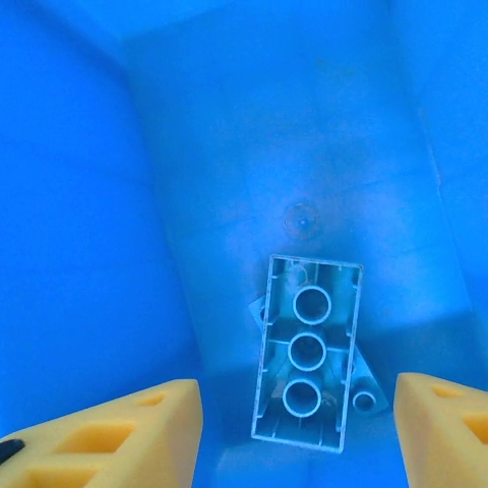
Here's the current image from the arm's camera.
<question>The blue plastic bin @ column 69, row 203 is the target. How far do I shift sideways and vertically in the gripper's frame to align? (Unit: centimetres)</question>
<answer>7.1 to the left, 3.1 up</answer>
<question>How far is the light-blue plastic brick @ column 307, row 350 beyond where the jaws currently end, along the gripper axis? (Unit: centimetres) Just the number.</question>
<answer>4.3</answer>
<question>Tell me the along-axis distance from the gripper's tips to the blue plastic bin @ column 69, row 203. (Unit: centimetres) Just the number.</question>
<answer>4.9</answer>
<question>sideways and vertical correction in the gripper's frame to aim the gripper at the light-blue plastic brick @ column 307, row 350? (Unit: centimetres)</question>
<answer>0.4 to the right, 2.3 down</answer>
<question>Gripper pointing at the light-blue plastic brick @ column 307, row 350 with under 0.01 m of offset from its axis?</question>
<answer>Nope.</answer>
